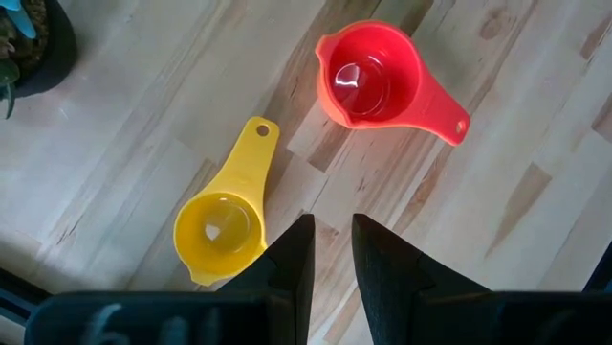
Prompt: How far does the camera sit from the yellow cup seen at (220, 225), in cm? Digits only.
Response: 28.3

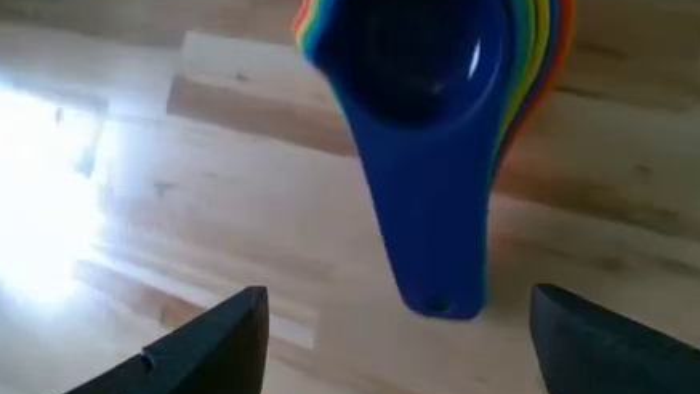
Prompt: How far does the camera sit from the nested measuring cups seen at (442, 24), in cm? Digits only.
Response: 15.0

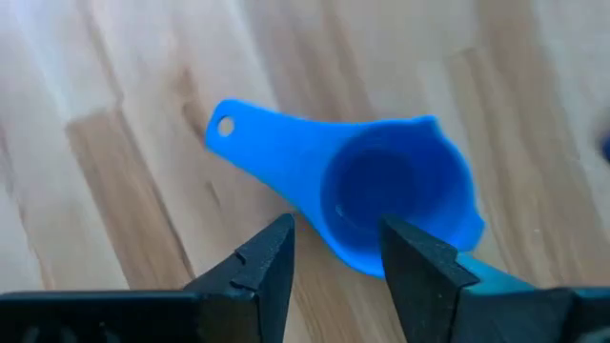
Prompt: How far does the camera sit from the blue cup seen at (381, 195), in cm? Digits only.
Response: 19.3

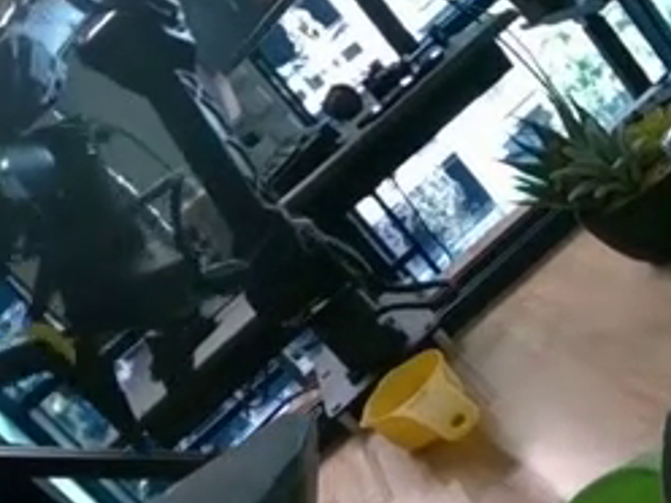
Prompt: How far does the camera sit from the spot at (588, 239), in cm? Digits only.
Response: 71.7

